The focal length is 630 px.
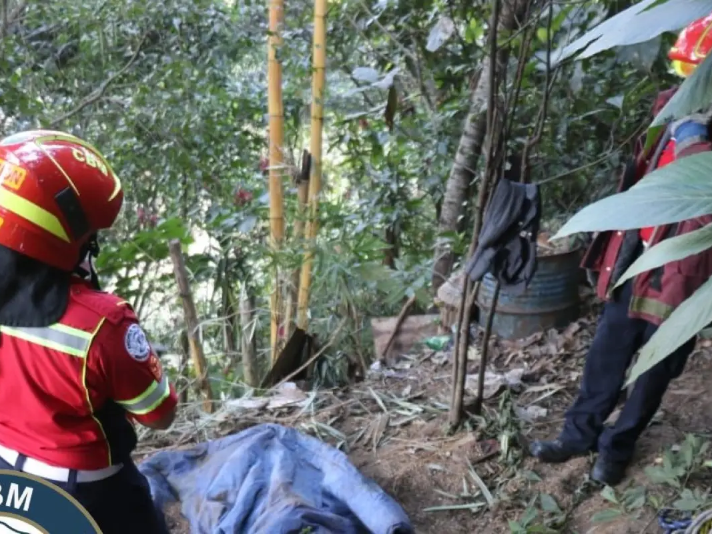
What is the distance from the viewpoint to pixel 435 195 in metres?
4.36

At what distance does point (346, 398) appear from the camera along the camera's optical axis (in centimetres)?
307

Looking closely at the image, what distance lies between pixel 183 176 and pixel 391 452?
2.91m

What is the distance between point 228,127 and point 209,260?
129 cm

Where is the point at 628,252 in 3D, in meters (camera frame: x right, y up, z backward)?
(0.91, 0.05, -2.07)

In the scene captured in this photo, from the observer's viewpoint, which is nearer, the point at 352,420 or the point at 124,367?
the point at 124,367

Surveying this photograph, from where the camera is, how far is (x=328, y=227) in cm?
345

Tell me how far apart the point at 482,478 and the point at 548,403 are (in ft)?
2.16

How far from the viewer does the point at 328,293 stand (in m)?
3.34

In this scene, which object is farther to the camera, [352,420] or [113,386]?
[352,420]

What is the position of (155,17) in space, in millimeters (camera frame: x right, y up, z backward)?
(-1339, 1673, -4237)

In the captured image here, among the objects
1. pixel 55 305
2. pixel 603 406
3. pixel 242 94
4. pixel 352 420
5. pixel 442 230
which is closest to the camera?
pixel 55 305

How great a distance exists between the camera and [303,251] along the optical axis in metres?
3.20

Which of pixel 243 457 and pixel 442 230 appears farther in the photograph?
pixel 442 230

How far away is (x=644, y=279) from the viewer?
195cm

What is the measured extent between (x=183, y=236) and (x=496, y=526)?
1.93 meters

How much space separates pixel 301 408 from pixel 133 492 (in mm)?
1422

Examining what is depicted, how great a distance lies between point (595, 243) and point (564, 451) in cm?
78

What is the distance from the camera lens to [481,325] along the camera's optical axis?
3.80m

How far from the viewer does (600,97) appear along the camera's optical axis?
132 inches

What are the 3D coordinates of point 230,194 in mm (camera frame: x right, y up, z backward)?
(-878, 507, -4423)

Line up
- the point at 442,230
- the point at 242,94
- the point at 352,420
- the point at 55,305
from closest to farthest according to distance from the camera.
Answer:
the point at 55,305
the point at 352,420
the point at 442,230
the point at 242,94

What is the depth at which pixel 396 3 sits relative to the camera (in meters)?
3.53
